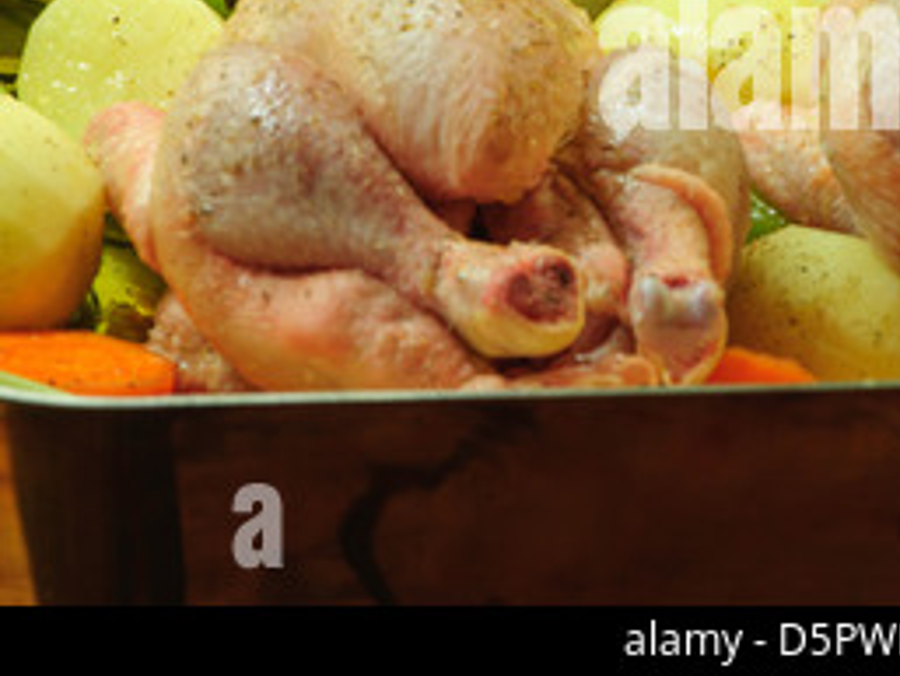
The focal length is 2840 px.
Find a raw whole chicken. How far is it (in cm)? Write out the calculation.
Pixel: (425, 190)
Opposite edges: (89, 141), (740, 232)
Apparent size = sqrt((740 - 89)**2 + (232 - 141)**2) = 657 px
Actual size ~ 13.3 cm
Depth = focal length * actual size / apparent size = 2840 * 13.3 / 657 = 57.5 cm
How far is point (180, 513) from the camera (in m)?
0.53
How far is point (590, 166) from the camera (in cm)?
59.9
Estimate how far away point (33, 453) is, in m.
0.53
